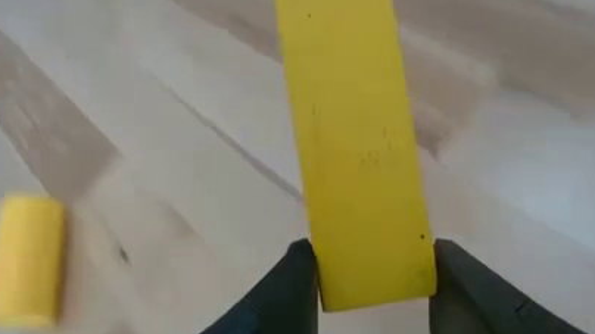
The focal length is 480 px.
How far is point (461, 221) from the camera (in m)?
0.175
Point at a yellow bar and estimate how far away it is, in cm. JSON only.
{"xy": [352, 128], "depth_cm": 10.2}
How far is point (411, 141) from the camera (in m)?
0.101
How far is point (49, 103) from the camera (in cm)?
30.7
